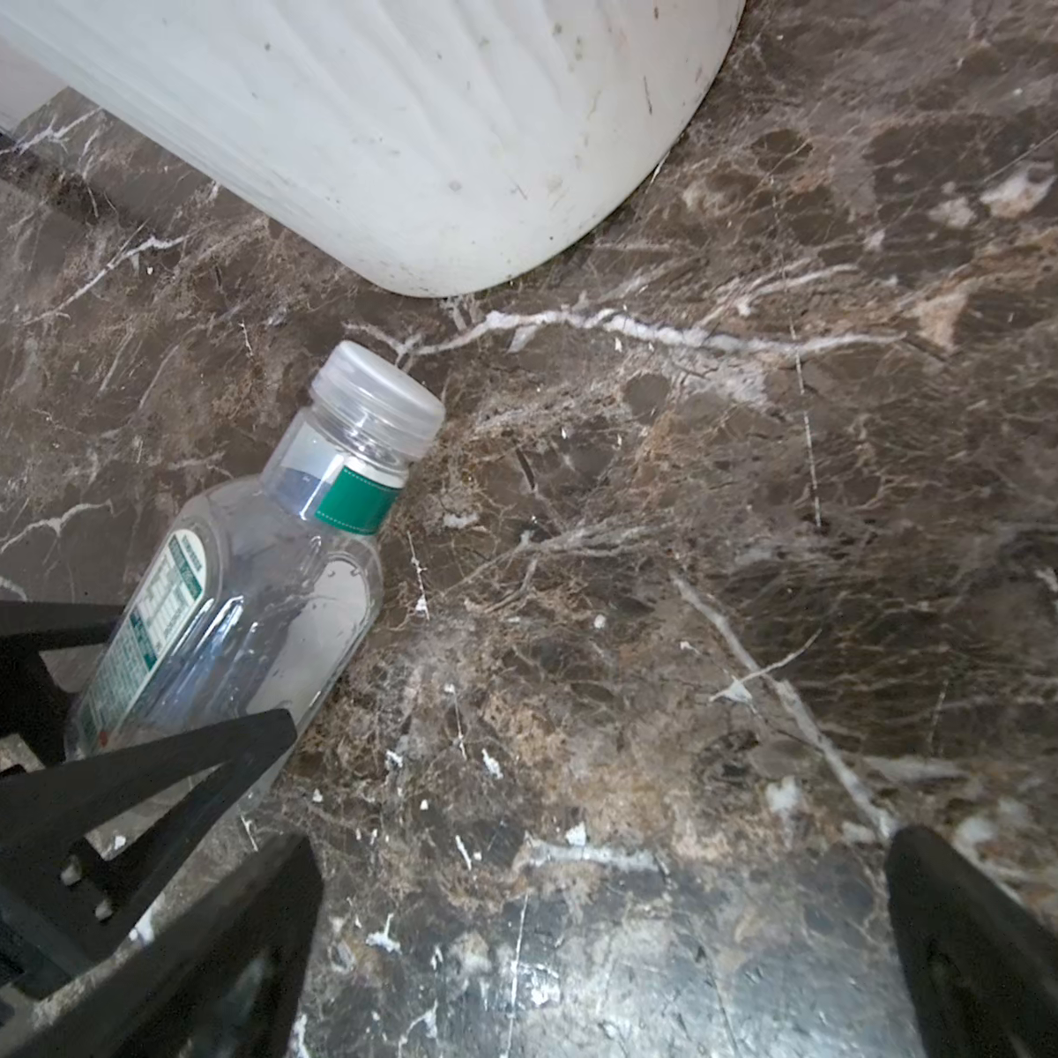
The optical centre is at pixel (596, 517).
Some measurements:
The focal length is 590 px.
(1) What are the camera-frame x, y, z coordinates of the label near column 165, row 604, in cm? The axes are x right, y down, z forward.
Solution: (-13.6, 2.3, 18.3)
